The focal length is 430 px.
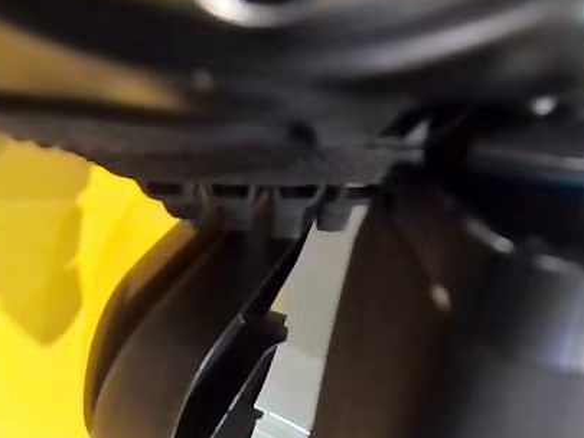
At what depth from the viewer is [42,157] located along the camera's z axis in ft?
0.370

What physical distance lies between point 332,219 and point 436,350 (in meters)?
0.086

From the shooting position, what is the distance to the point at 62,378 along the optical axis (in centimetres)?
16.7

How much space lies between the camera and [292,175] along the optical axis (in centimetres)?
7.7

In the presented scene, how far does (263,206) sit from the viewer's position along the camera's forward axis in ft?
0.461

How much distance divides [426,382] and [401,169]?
29 mm

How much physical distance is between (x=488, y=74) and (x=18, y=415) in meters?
0.177

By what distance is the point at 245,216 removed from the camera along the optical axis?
0.526 feet

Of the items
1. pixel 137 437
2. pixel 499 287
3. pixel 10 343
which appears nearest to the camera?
pixel 499 287

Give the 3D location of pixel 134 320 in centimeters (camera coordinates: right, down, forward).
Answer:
(-6.6, 4.3, 17.3)

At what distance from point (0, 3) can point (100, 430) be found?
0.582 feet

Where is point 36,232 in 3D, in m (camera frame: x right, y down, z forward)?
(-0.075, 0.004, 0.121)

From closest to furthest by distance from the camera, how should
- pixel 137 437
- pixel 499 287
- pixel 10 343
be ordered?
pixel 499 287 < pixel 10 343 < pixel 137 437

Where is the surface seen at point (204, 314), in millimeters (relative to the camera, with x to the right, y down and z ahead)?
(-37, 40, 173)

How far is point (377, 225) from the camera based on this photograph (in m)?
0.065

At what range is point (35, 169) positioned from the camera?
0.366 feet

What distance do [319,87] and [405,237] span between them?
0.070ft

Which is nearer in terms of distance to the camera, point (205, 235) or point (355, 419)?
point (355, 419)

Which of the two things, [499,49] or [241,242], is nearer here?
[499,49]

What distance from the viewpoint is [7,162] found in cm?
10.1

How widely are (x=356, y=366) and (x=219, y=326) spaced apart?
120 mm

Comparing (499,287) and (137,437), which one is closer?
(499,287)

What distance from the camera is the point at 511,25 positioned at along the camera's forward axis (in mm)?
47
